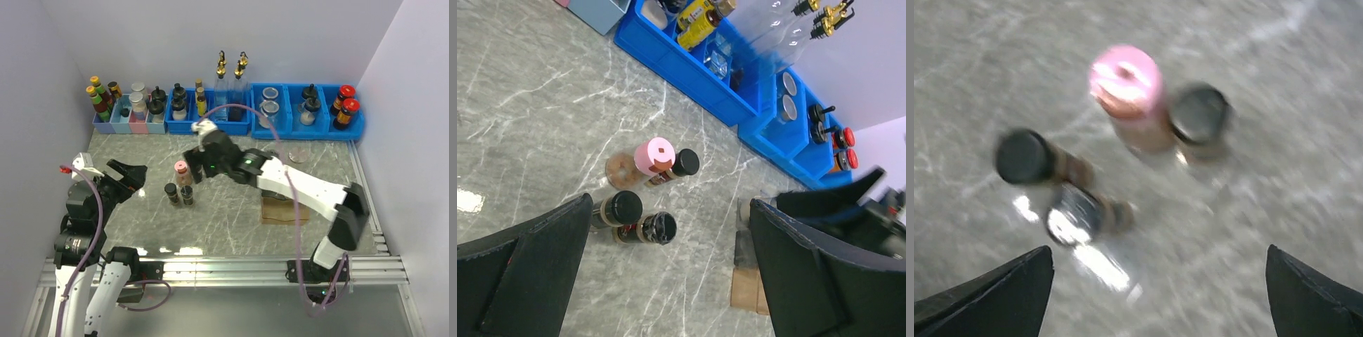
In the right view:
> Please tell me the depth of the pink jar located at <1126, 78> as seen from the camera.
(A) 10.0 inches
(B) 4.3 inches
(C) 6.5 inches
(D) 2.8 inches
A
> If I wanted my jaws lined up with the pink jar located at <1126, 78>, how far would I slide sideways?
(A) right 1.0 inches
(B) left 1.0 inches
B
